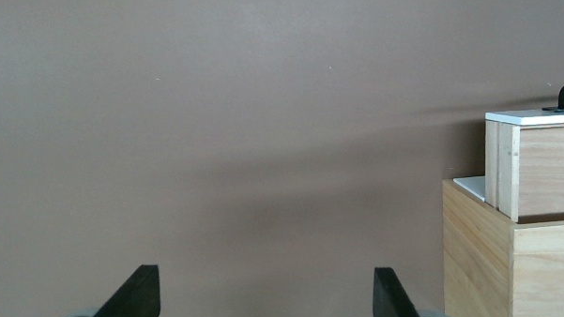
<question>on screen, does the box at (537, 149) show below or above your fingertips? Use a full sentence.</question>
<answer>The box at (537, 149) appears above the fingertips in the picture.</answer>
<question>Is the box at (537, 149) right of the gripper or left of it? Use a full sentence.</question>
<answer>From the hand's current position, the box at (537, 149) is to the right.</answer>
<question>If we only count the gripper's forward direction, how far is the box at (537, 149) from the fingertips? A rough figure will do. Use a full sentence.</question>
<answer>Along the gripper's pointing direction, the box at (537, 149) lies ahead of the fingertips by 27cm.</answer>
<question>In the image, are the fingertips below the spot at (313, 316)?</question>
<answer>No.</answer>
